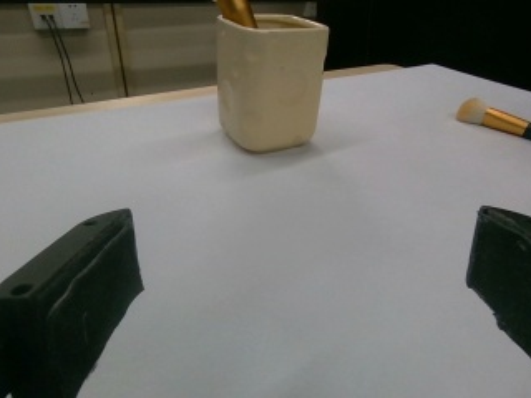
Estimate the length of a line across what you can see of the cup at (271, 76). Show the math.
Physical size ≈ 9.4 cm
Edge pixels: (218, 76), (322, 76)
Size in pixels = 322 − 218 = 104 px
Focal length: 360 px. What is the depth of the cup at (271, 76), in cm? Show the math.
Distance = focal length × physical size ÷ size in pixels = 360 × 9.4 ÷ 104 = 32.5 cm
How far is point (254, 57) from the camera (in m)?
0.28
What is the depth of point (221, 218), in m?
0.26
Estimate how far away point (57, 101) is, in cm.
131.2
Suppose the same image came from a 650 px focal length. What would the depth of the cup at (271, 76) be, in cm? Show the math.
Distance = focal length × physical size ÷ size in pixels = 650 × 9.4 ÷ 104 = 58.8 cm
